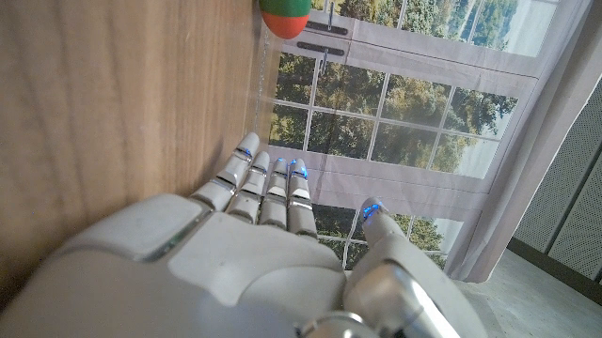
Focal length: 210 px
How far is the spot at pixel (x=207, y=94) from me, looking through this camera (cm)? Round it. Number only. 14
Estimate the distance that separates the spot at pixel (x=363, y=163) and the spot at pixel (x=207, y=94). Give it in cm. Round it. Number only. 56
From where this photo was taken, how far away is the spot at pixel (x=292, y=110) (cm)? Round it. Number only. 59
How far is the spot at pixel (x=504, y=105) from the spot at pixel (x=158, y=113) (cm)? Round it. Number only. 85
What is the distance between the camera and the spot at pixel (x=95, y=89) (cm)? Round it. Number only. 6
Which is further off, the spot at pixel (x=363, y=163) or the spot at pixel (x=158, y=113)? spot at pixel (x=363, y=163)
